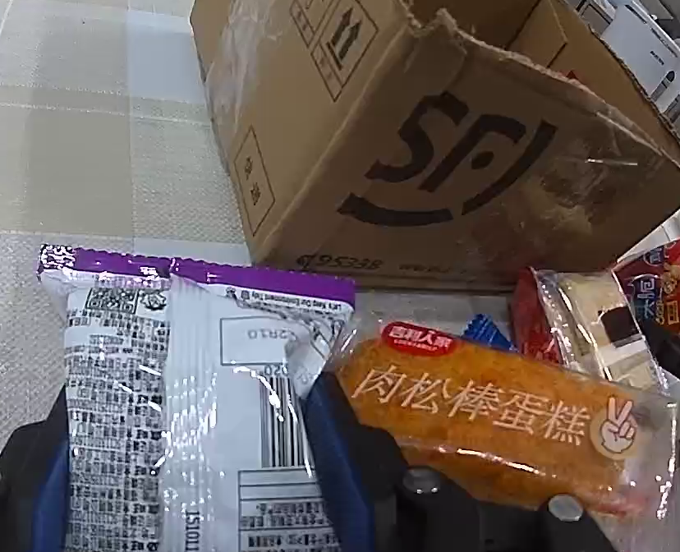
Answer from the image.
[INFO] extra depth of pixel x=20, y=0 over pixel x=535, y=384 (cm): 6.3
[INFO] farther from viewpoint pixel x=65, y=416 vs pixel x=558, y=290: pixel x=558, y=290
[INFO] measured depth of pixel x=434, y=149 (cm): 13.8
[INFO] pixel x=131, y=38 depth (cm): 22.9
